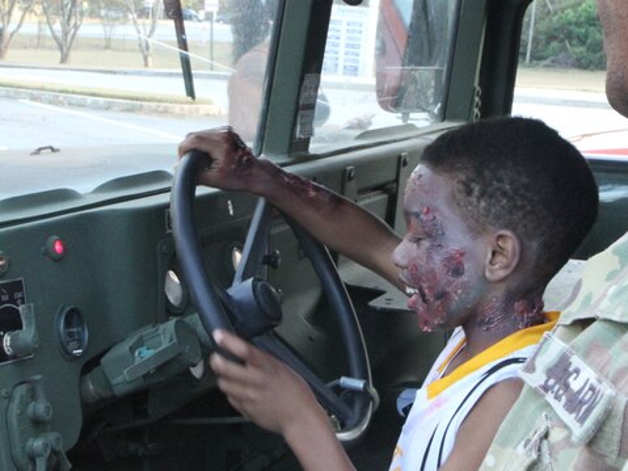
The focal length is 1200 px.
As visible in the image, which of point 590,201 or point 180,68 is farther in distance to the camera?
point 180,68

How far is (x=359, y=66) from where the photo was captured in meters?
3.45

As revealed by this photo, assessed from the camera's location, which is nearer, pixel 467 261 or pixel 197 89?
pixel 467 261

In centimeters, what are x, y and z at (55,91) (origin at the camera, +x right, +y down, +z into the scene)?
(-54, -30, 255)

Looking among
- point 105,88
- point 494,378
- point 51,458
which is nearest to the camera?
point 494,378

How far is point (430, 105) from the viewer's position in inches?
159

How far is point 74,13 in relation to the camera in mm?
2476

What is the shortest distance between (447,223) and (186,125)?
3.60 feet

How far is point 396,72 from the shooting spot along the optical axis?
3736mm

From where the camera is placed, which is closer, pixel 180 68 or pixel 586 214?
pixel 586 214

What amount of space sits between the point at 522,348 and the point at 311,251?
2.47 ft

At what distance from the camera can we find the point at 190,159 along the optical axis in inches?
89.4

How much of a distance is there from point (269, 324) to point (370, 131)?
1630 millimetres

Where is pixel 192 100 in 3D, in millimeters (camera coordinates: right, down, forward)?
(-288, -321, 2857)

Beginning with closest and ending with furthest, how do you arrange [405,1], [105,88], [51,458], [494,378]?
[494,378], [51,458], [105,88], [405,1]

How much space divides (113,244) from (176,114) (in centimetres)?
60

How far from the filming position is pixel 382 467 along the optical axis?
295 cm

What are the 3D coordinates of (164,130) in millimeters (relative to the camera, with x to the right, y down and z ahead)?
(-348, -246, 2817)

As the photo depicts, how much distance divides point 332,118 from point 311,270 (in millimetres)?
557

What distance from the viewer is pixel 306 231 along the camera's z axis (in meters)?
2.47

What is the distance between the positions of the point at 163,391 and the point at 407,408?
0.52 metres

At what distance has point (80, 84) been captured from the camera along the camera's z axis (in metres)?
2.59

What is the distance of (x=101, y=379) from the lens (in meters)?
2.26
